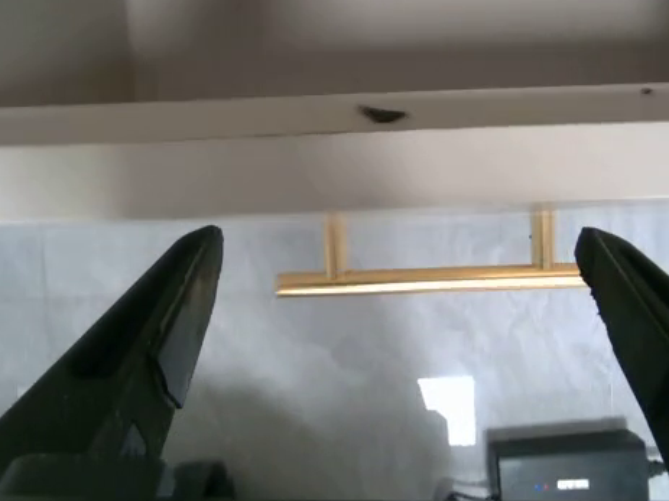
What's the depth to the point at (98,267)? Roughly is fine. 73 cm
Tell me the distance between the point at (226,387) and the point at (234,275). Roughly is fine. 17 cm
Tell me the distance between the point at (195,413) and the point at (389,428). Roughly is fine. 29 cm
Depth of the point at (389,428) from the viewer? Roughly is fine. 69 cm
